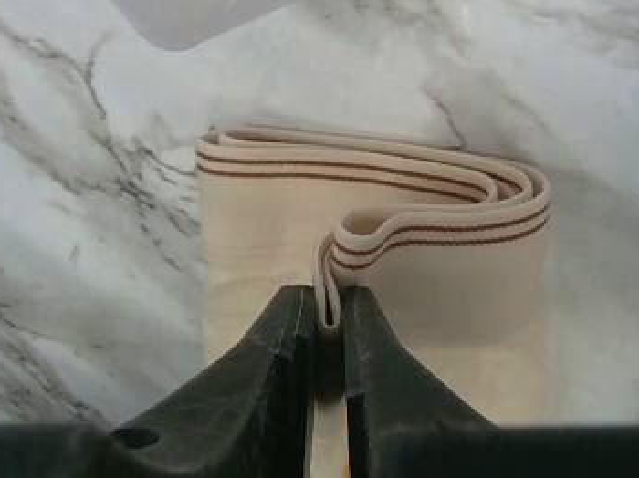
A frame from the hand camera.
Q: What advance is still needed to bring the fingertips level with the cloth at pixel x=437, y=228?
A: 18 mm
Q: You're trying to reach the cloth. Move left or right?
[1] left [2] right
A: 2
